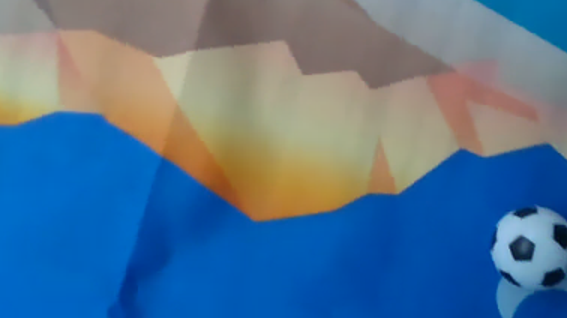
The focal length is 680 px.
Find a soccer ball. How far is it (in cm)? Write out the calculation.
Pixel: (536, 242)
Opposite edges: (532, 290), (535, 207)
Size in pixels = √((535 - 532)² + (290 - 207)²) = 83 px
True size ≈ 3.4 cm
Depth = focal length · true size / size in pixels = 680 · 3.4 / 83 = 27.9 cm
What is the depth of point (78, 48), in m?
0.306
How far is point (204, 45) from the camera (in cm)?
30.5
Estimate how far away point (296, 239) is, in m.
0.310
